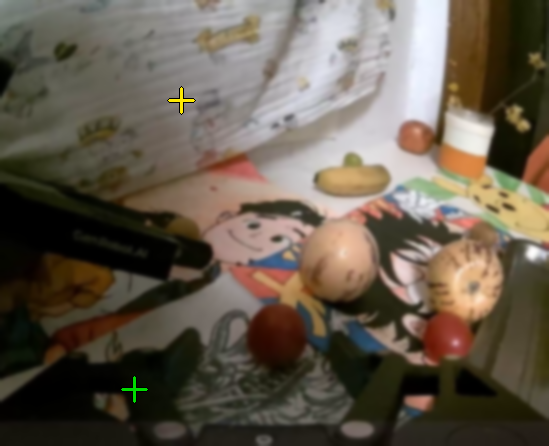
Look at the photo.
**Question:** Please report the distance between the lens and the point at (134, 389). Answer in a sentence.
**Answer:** It's roughly 65 mm from the lens.

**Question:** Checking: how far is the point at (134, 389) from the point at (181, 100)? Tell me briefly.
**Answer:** About 248 mm apart.

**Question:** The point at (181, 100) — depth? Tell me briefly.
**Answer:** Looks like 258 mm.

